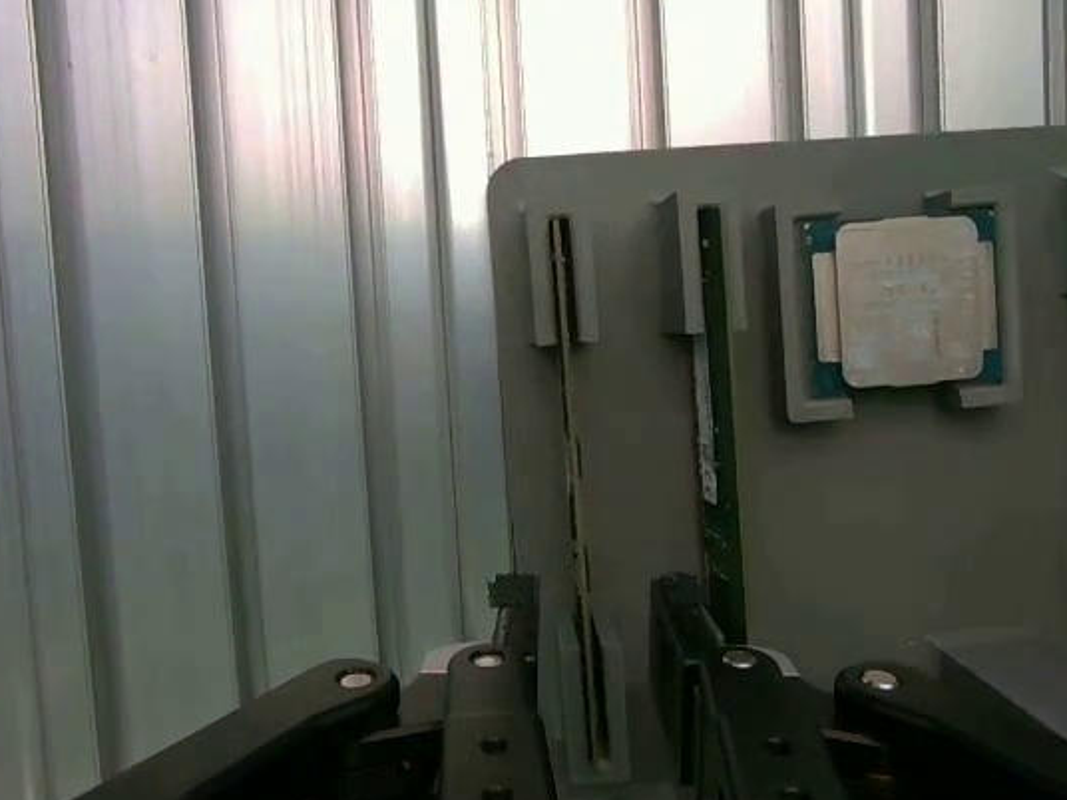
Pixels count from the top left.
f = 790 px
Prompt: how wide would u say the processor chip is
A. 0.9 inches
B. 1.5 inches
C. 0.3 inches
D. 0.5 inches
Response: B

